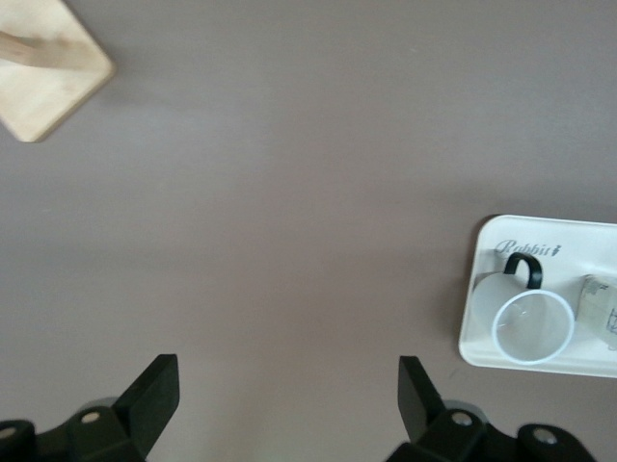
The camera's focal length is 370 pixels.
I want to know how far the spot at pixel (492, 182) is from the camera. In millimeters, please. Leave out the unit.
487
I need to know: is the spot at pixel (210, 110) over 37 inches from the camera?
No.
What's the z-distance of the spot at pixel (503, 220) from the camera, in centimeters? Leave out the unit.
49.4
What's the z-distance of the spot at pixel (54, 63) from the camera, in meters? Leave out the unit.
0.462
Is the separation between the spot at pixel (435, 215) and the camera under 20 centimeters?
No.
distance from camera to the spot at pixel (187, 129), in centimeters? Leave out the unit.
48.5
